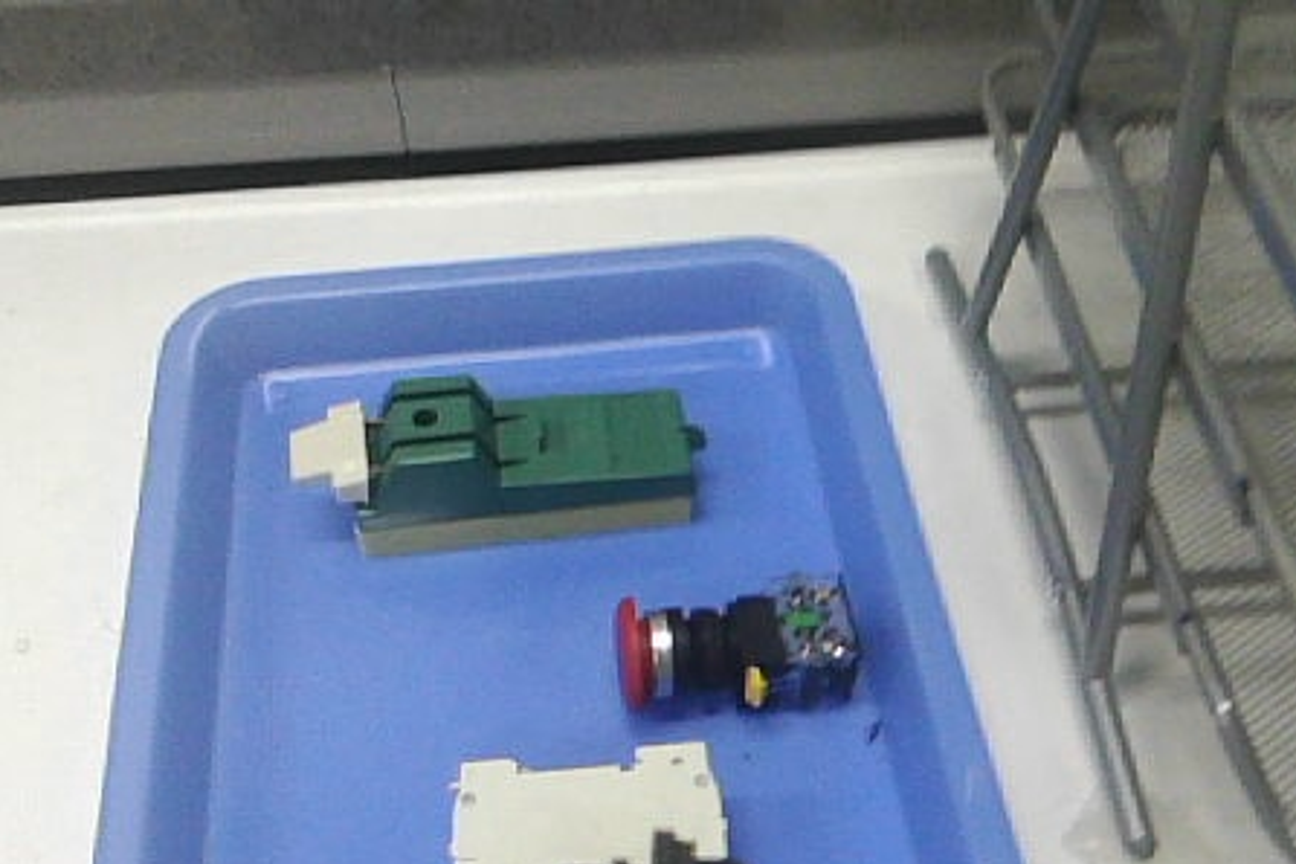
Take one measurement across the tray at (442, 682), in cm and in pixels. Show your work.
Real size ≈ 25.9 cm
Endpoints: (114, 724), (946, 620)
Apparent size = √((946 - 114)² + (724 - 620)²) = 838 px
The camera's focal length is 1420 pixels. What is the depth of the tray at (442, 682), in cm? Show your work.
Depth = focal length × real size / apparent size = 1420 × 25.9 / 838 = 43.9 cm
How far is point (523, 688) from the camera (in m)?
0.47
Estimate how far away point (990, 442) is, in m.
0.54
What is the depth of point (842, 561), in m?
0.50
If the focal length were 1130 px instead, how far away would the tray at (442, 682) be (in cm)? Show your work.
Depth = focal length × real size / apparent size = 1130 × 25.9 / 838 = 34.9 cm
